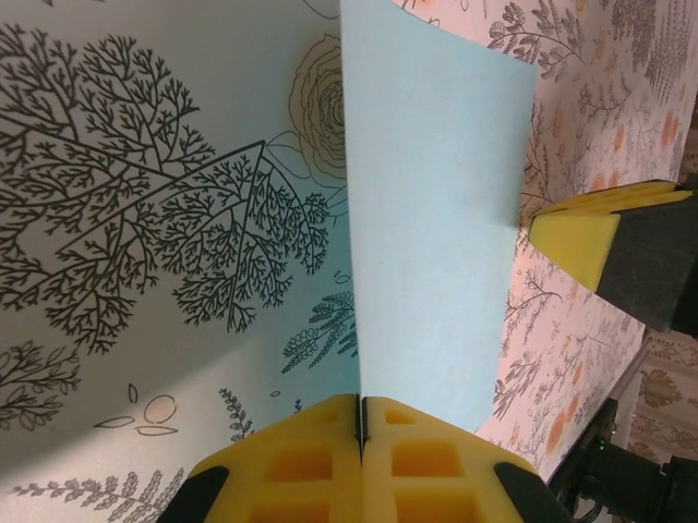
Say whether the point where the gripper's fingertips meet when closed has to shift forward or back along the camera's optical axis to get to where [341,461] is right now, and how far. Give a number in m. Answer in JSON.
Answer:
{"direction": "back", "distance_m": 0.029}

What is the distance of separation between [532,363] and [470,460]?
0.245 metres

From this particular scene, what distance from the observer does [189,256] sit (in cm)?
9.6

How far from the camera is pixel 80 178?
0.078 m

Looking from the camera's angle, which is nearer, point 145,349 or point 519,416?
point 145,349

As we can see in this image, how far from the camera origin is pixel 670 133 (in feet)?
1.492

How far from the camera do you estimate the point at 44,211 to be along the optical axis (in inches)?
2.94

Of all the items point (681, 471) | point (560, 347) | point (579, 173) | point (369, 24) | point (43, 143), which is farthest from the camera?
point (681, 471)

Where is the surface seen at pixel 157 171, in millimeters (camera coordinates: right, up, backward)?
(-40, 19, -87)

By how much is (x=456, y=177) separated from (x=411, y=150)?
0.031 metres

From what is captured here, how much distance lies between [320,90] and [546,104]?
15.3cm

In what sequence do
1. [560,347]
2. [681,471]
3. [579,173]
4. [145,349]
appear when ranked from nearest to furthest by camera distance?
[145,349], [579,173], [560,347], [681,471]

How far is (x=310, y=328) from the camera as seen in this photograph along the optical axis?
12.8 centimetres

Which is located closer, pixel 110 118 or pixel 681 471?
pixel 110 118

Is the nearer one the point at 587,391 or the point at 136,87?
the point at 136,87

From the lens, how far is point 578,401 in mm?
408

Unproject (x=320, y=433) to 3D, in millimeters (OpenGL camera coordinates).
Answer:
(-6, -30, -74)

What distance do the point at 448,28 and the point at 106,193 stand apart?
0.123m

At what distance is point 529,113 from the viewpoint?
203mm

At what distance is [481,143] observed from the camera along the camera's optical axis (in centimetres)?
17.6

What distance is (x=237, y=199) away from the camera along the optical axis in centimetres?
10.2

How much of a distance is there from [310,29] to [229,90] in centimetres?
2.9

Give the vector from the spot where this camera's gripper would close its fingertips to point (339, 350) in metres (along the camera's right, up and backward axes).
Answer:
(-0.006, 0.005, -0.046)

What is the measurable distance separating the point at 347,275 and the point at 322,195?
28 mm

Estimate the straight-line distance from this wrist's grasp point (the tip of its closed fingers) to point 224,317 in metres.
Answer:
0.041

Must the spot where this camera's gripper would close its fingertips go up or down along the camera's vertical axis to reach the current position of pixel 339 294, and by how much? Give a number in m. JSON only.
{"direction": "up", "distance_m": 0.024}

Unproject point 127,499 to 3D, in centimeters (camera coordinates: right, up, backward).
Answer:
(-5.2, -5.5, -9.7)
